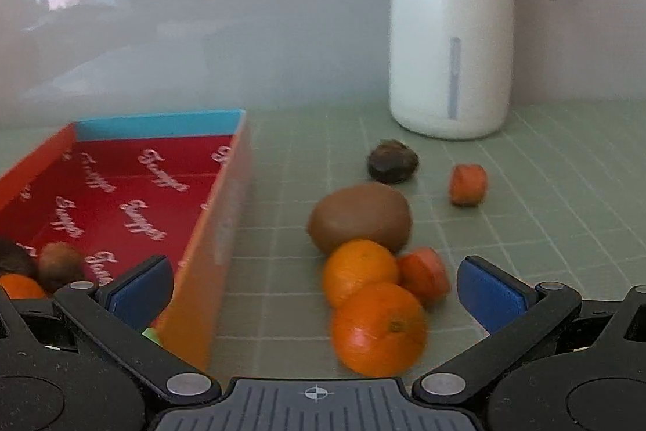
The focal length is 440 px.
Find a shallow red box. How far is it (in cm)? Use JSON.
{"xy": [143, 189], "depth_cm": 34.9}
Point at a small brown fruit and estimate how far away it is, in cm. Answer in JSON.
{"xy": [59, 262], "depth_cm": 21.5}
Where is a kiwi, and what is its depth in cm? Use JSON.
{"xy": [361, 218], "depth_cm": 23.8}
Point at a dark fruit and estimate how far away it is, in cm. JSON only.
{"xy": [393, 161], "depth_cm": 34.0}
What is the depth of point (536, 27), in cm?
48.8
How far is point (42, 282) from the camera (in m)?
0.212
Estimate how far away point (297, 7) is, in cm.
49.6
